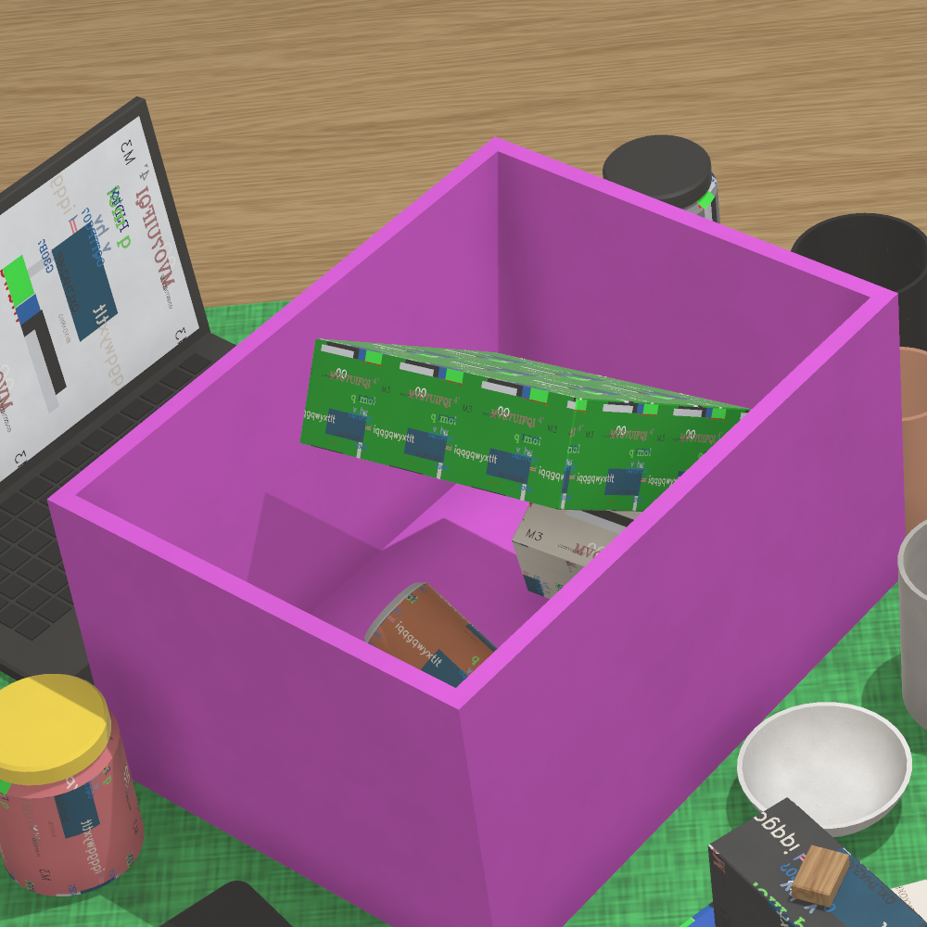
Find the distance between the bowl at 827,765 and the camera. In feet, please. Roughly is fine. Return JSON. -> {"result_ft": 6}
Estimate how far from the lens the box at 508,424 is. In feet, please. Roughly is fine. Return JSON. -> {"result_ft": 6}
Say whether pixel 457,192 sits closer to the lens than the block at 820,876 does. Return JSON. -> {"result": false}
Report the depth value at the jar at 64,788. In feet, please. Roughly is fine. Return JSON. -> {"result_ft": 6}
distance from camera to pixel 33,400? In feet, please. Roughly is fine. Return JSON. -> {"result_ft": 7}
